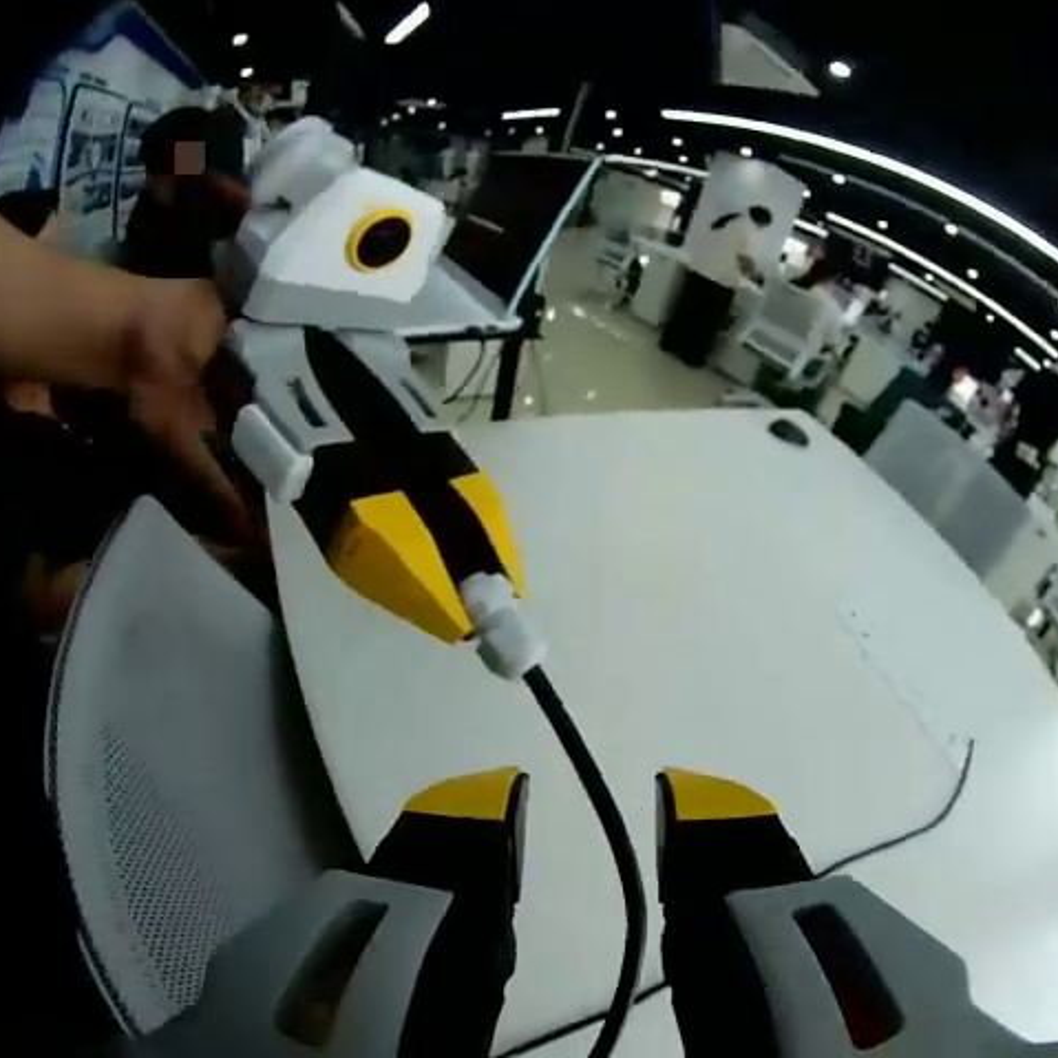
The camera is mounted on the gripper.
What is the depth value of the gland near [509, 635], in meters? 0.132 meters
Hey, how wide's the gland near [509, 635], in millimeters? 17 millimeters
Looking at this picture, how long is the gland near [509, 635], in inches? 1.3 inches
